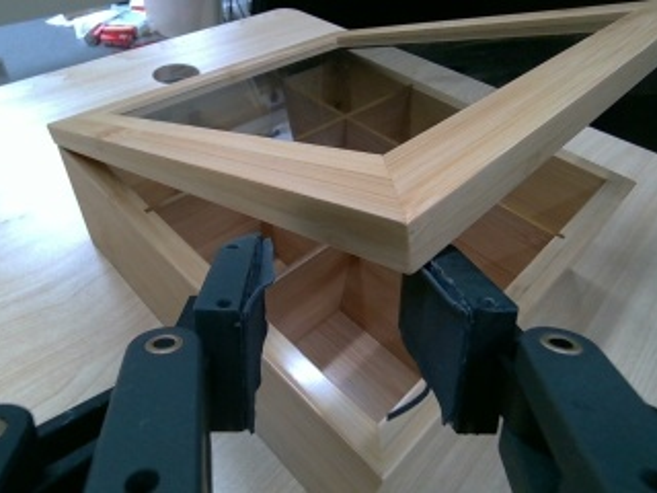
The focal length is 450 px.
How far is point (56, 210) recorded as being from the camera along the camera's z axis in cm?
29.9

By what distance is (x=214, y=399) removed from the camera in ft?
0.24

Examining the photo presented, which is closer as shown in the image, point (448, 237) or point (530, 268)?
point (448, 237)

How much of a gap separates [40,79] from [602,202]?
1.628ft

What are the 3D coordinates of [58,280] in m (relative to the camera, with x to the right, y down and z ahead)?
(-0.164, 0.021, 0.258)

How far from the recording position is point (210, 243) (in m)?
0.25

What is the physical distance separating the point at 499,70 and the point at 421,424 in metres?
0.19

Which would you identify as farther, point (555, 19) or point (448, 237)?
point (555, 19)

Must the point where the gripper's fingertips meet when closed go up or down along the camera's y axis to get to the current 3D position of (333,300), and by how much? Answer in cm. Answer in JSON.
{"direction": "down", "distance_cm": 2.2}

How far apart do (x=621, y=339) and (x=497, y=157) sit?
23.8 centimetres

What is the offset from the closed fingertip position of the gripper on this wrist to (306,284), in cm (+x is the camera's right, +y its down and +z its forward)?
(-1.1, 1.0, 9.4)

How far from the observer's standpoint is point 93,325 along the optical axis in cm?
24.0

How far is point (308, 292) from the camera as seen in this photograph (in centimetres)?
21.4

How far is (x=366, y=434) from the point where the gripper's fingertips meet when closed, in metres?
0.06

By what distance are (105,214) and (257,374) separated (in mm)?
180

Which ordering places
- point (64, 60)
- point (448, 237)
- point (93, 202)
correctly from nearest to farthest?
point (448, 237) < point (93, 202) < point (64, 60)

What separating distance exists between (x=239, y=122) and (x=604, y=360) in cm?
26.5

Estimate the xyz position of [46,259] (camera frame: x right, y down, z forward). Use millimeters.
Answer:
(-178, 8, 268)

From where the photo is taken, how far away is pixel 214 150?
142mm

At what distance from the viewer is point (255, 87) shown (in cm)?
30.0

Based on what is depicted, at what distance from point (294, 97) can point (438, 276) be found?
0.26 m

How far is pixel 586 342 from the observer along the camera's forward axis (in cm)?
7.0

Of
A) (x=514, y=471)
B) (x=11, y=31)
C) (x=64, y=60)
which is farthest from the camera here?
(x=11, y=31)

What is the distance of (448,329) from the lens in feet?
0.25

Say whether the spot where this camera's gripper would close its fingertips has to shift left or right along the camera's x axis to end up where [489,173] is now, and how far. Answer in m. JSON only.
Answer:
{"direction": "right", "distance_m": 0.032}

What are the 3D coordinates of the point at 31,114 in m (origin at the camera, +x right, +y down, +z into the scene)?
(-0.268, -0.120, 0.381)
